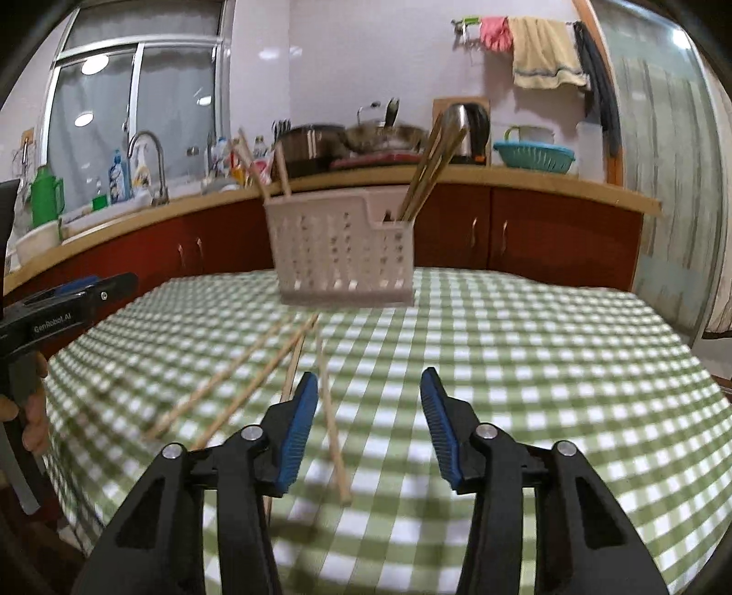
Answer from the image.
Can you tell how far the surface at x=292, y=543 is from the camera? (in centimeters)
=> Roughly 10.7 centimeters
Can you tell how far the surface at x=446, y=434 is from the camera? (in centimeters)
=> Roughly 8.0 centimeters
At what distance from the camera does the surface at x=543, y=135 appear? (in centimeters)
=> Roughly 66.5 centimeters
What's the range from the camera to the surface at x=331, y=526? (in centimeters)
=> Roughly 11.9 centimeters
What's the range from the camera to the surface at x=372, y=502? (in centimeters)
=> Roughly 13.3 centimeters
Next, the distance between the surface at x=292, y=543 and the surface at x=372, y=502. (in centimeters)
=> Roughly 5.3 centimeters
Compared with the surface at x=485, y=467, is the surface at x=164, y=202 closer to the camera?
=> No
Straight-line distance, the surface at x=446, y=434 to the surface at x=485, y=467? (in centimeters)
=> Roughly 1.8 centimeters
